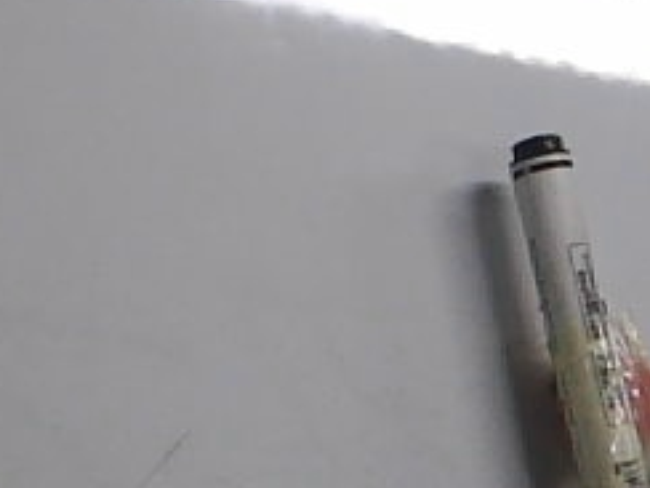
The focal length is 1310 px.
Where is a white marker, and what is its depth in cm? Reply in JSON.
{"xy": [584, 342], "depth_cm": 31.0}
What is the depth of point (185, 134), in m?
0.302
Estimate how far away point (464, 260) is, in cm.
32.7
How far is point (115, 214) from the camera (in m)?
0.293
